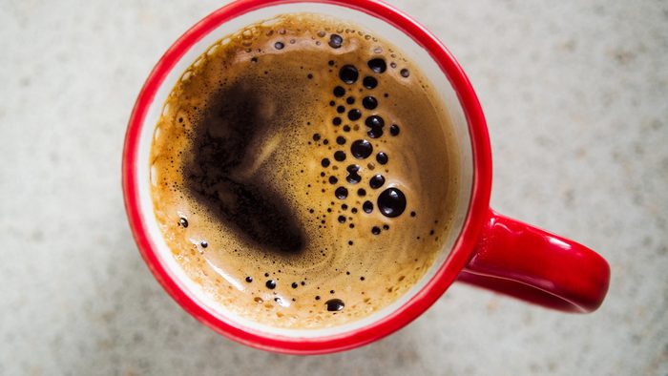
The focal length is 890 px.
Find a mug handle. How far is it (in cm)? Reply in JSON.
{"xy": [536, 266], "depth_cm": 21.7}
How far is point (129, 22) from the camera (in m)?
0.265
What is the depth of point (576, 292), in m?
0.219
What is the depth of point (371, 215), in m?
0.242
